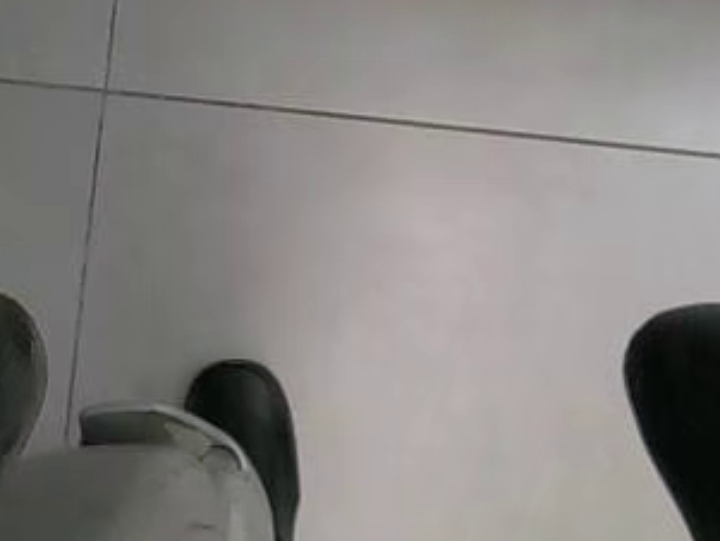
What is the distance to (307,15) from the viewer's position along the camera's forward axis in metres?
0.58

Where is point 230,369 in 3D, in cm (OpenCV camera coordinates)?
(-7.8, 5.9, 57.8)

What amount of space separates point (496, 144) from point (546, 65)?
56 millimetres

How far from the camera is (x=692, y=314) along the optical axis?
101 mm

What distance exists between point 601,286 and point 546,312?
3.6 cm

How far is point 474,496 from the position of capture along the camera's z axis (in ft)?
1.93

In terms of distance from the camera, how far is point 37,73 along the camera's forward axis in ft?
1.90

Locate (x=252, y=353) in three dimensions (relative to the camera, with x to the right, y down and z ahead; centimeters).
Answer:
(-6.6, 5.0, 58.3)

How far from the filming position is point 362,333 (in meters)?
0.58

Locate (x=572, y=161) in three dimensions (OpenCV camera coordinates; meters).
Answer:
(0.125, -0.065, 0.588)

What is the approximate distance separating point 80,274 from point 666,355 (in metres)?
0.52

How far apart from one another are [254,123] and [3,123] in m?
0.16

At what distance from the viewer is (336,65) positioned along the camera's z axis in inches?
22.85

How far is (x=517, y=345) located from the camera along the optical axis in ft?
1.93

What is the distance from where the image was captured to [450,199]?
1.919ft

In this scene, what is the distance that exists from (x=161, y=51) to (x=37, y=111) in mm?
86

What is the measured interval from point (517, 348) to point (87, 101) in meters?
0.30

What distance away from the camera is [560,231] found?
0.59 m
